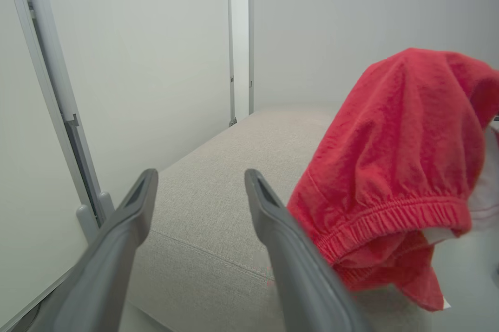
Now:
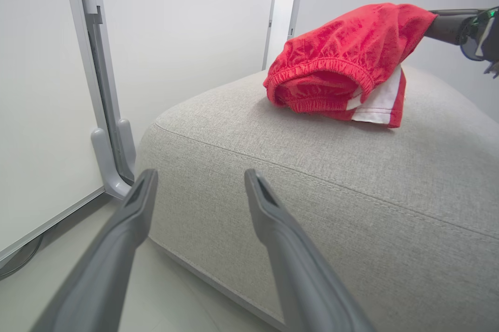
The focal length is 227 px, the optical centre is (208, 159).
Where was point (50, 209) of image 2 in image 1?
[44, 281]
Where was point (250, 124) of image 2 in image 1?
[183, 211]
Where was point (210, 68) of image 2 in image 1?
[180, 130]
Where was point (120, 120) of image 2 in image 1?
[101, 193]
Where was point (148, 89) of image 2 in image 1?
[124, 162]
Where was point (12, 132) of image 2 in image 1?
[11, 225]
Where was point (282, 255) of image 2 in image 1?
on the gripper
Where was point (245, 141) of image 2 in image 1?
[177, 227]
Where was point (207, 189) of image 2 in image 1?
[155, 265]
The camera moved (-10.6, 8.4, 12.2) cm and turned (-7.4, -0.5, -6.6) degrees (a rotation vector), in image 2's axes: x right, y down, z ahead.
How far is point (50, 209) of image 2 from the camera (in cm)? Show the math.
In image 1: (44, 281)
Lens distortion: too large to triangulate
Estimated depth ~ 51.2 cm
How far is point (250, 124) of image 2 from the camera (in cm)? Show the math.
In image 1: (183, 211)
Lens distortion: small
With the camera's turn undone = (183, 211) rotated by (7.4, 0.5, 6.6) degrees = (181, 178)
Disparity in x = 181 - 250 = -69 px
Pixels from centre = 181 - 208 = -27 px
Depth = (focal length * move right - pixels from centre * move ahead) / disparity = (227 * (-10.6) - (-27) * 12.2) / (-69) = (-2406.2 - (-329.4)) / (-69) = -2076.8 / (-69) = 30.1 cm
